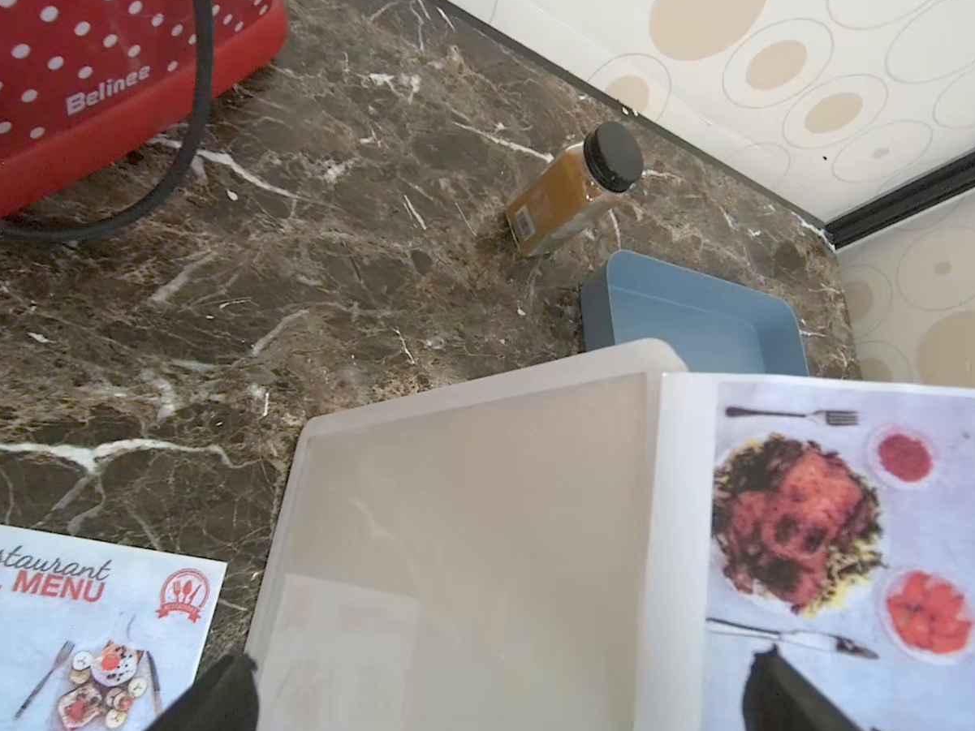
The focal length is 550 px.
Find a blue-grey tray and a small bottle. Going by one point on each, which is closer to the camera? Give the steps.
Blue-grey tray: pixel (728, 328), depth ≈ 56.0 cm
Small bottle: pixel (598, 169), depth ≈ 35.5 cm
Comparison: 35.5 < 56.0
Answer: small bottle
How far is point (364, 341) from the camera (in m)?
0.34
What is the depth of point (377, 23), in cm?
41.3
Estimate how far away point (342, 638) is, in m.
0.22
